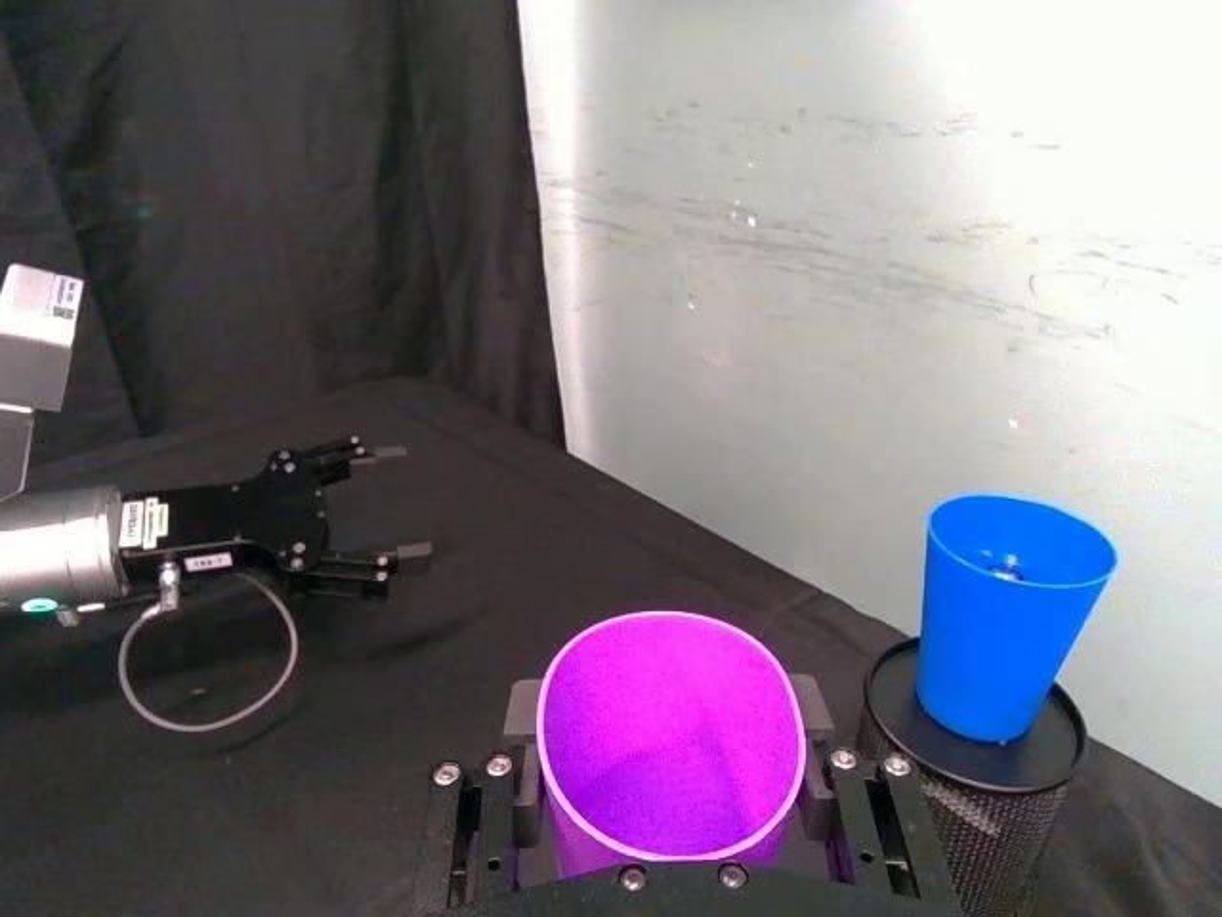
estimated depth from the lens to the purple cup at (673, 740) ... 17.3 cm
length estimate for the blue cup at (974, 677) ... 9.4 cm
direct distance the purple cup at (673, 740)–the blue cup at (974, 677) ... 15.9 cm
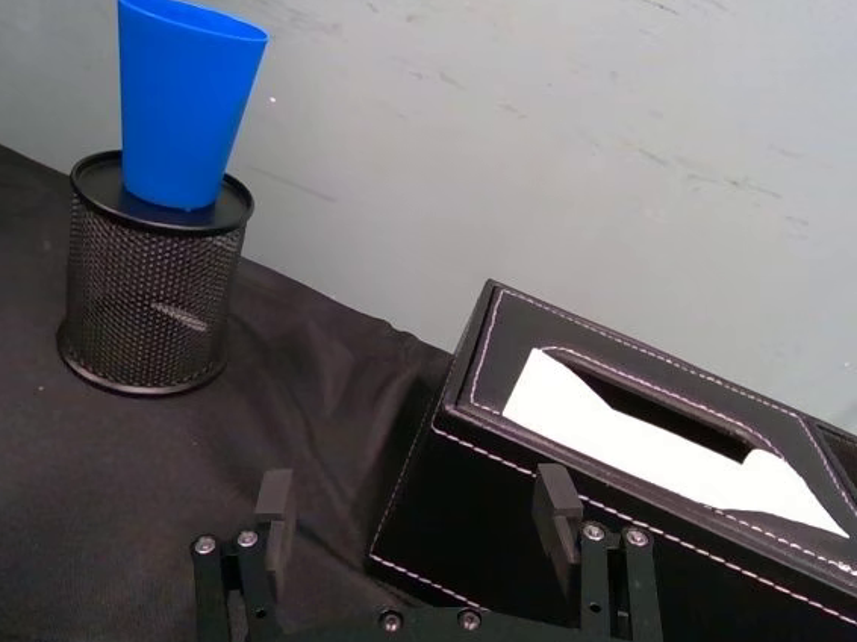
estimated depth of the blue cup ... 23.2 cm
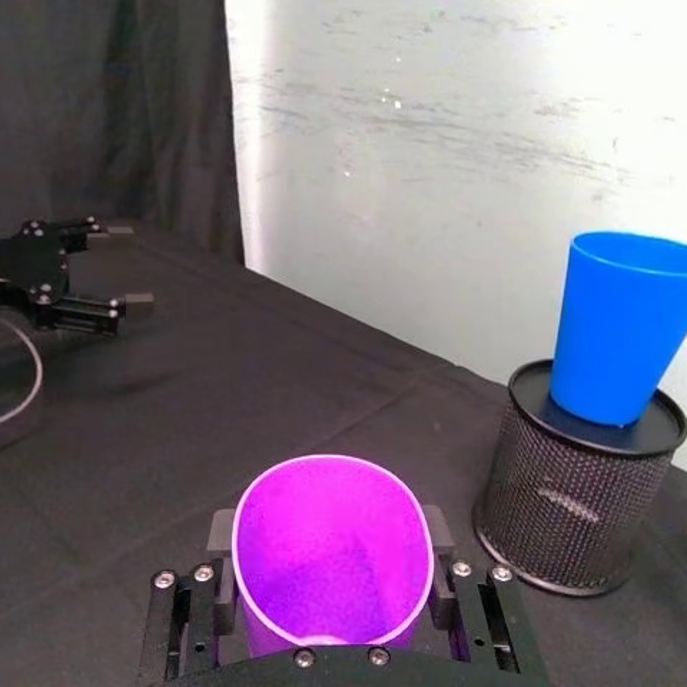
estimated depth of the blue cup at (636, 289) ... 23.3 cm
